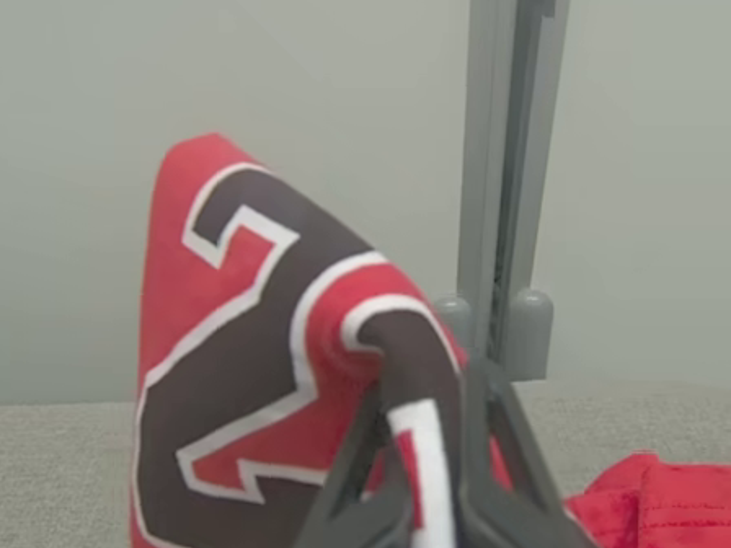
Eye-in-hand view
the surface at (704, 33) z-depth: 551mm
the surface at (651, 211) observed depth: 622mm
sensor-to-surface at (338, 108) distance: 578mm
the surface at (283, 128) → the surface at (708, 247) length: 351mm
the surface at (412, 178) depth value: 607mm
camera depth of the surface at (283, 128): 585mm
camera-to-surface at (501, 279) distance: 656mm
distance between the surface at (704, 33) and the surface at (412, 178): 228mm
